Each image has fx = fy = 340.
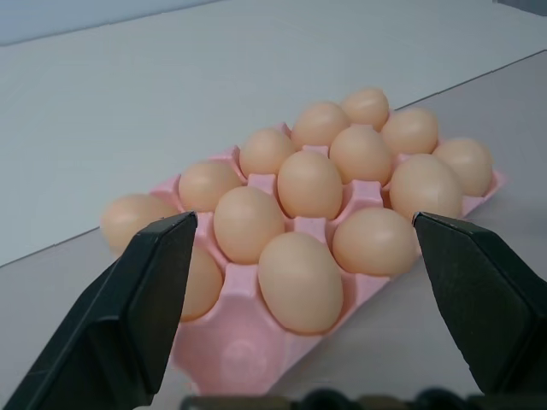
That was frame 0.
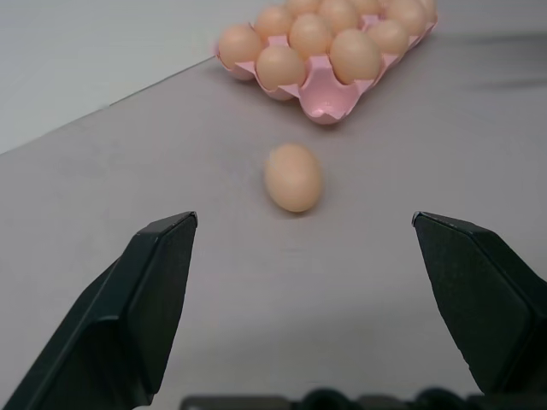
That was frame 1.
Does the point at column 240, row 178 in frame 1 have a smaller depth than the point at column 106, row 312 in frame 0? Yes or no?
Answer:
No.
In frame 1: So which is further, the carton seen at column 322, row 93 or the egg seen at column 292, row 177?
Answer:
The carton.
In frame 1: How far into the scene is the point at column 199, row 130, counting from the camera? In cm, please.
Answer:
About 27.5 cm.
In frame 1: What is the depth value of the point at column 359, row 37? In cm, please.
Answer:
About 27.4 cm.
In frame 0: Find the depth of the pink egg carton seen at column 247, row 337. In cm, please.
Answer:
About 16.5 cm.
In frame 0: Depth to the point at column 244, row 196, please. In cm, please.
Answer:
About 17.8 cm.
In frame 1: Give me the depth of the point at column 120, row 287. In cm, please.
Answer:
About 6.3 cm.
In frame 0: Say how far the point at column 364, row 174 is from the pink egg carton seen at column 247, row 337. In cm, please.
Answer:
About 11.8 cm.
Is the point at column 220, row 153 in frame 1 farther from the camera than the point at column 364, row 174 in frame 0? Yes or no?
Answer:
Yes.
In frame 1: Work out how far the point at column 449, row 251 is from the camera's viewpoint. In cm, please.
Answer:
About 8.4 cm.
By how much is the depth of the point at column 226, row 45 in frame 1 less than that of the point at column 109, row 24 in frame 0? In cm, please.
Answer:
21.7 cm.
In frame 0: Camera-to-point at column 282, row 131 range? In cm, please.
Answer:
About 24.5 cm.
